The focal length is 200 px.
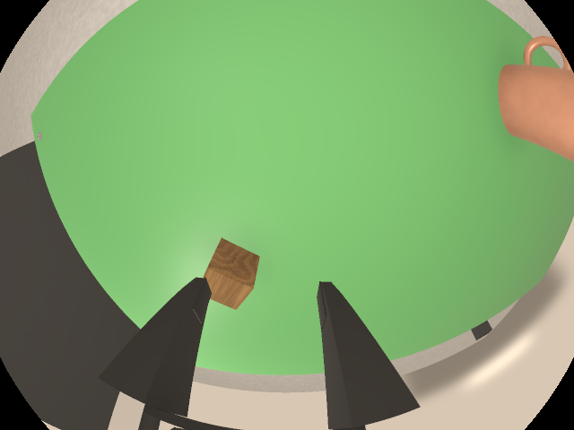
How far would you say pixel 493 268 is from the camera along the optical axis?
197 millimetres

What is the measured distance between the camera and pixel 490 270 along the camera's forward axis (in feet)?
0.653

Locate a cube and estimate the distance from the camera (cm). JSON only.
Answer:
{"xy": [231, 273], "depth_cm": 14.3}

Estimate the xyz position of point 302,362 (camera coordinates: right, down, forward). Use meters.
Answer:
(0.031, 0.289, 0.316)

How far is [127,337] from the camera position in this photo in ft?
1.328

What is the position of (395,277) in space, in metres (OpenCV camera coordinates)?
(0.121, 0.069, 0.191)

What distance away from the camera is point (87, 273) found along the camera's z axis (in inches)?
12.92

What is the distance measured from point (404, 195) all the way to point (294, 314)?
182 millimetres

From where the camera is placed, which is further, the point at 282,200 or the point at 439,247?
the point at 439,247

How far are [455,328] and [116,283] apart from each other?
2.262 feet

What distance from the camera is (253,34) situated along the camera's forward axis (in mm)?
90

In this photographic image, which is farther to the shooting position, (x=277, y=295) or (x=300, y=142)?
(x=277, y=295)

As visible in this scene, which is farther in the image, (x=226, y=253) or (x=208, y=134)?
(x=226, y=253)

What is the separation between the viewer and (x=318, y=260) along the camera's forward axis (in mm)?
178

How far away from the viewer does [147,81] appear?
101mm

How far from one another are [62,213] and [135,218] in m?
0.190

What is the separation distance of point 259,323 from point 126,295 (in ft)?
0.761

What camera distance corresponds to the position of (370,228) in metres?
0.160
